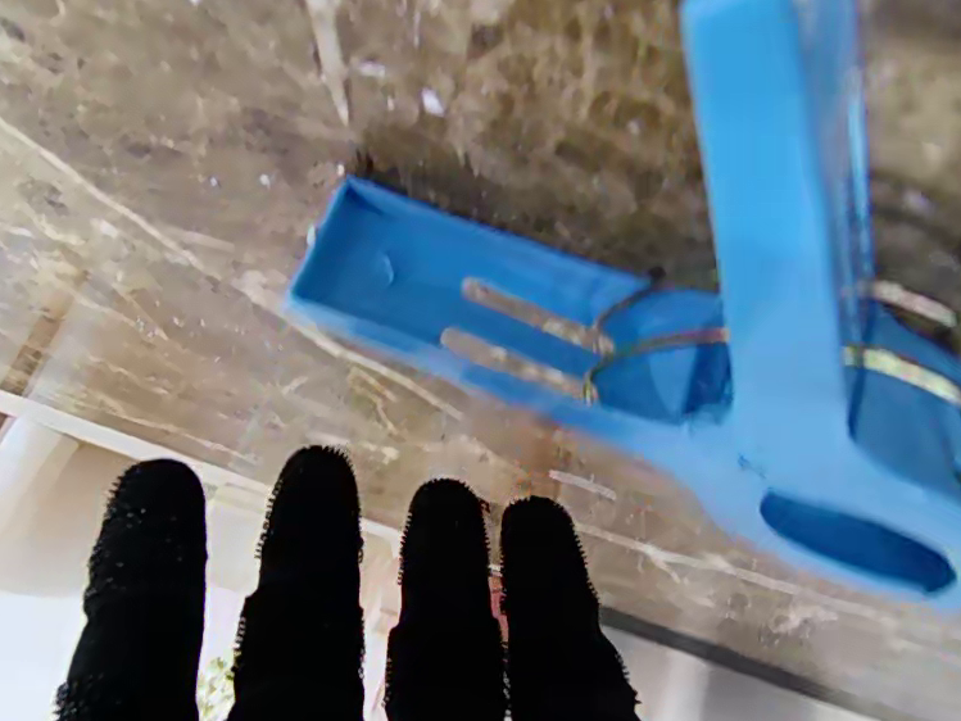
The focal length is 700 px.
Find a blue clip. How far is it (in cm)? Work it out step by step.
Position in the image: (843, 441)
Opposite edges: (640, 456), (857, 25)
Size in the image = sqrt((857 - 640)**2 + (456 - 25)**2) = 483 px
Real size ~ 7.6 cm
Depth = focal length * real size / size in the image = 700 * 7.6 / 483 = 11.0 cm
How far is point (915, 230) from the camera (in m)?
0.098
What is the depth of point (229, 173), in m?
0.146
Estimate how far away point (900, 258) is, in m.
0.103
